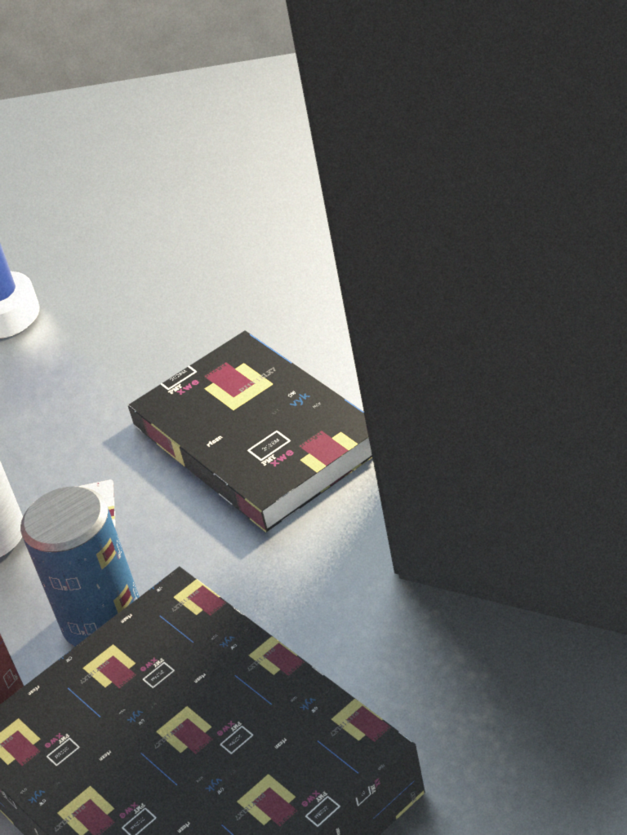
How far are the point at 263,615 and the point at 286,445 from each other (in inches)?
6.50

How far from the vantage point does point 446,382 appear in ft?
3.511

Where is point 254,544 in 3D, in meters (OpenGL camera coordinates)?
(-0.048, -0.103, -1.295)

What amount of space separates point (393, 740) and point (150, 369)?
21.02 inches

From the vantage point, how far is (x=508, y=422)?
1070mm

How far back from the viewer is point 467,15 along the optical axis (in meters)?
0.867

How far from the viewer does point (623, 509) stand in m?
1.078

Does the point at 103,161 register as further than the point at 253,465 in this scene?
Yes

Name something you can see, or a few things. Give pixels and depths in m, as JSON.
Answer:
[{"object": "book", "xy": [255, 429], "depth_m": 1.360}]

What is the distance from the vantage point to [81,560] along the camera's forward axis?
1.168 metres

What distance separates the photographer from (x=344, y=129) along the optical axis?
3.149ft

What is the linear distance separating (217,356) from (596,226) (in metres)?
0.575

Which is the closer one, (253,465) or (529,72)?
(529,72)

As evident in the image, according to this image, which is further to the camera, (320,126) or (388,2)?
(320,126)

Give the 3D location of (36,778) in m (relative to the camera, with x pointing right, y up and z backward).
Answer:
(-0.188, -0.245, -1.086)

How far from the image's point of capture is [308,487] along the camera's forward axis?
1.314m

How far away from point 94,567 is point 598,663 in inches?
14.70

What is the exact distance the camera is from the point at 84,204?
1.705m
